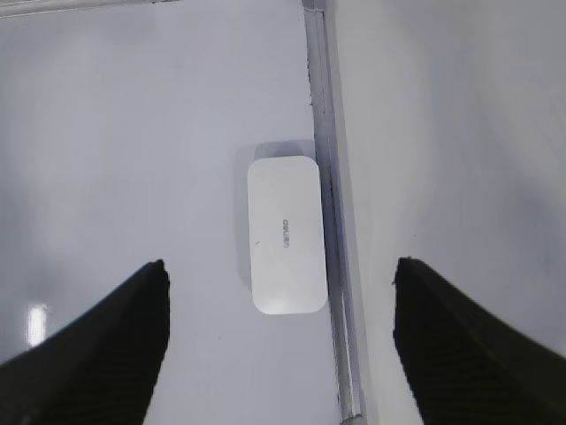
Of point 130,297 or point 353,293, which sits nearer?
point 130,297

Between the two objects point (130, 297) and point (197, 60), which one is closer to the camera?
point (130, 297)

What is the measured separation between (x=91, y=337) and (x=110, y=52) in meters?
0.40

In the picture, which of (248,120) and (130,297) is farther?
(248,120)

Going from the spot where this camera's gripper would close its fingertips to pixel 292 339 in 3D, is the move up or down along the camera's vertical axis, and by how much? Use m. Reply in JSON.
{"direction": "down", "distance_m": 0.098}

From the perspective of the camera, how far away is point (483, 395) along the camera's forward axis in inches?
2.82

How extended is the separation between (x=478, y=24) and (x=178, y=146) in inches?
11.94

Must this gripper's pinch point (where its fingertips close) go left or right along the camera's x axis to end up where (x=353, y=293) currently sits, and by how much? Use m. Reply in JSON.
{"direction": "right", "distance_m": 0.061}

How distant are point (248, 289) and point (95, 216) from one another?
0.16m

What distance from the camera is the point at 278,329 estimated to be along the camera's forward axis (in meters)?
0.38

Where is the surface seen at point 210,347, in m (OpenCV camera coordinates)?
(-0.065, 0.131, 0.379)

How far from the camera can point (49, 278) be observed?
1.290 feet

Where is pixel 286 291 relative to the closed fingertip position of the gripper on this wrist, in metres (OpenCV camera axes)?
(0.003, 0.056, 0.249)

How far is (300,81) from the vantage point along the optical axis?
1.335 feet

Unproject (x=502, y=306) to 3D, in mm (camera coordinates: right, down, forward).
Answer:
(188, 95, 377)

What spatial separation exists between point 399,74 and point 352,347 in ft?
0.82

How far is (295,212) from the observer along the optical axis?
14.93 inches

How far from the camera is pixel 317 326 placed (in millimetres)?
374

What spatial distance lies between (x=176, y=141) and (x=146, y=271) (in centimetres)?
31.2

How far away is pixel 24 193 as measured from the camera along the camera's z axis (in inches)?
15.99

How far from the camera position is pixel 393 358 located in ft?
1.23

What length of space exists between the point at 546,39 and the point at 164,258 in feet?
1.33

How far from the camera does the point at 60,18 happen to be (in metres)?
0.43

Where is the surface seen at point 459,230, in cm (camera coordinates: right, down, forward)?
(15.5, 3.0, 38.7)

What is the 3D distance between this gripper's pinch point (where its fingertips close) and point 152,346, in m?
0.04
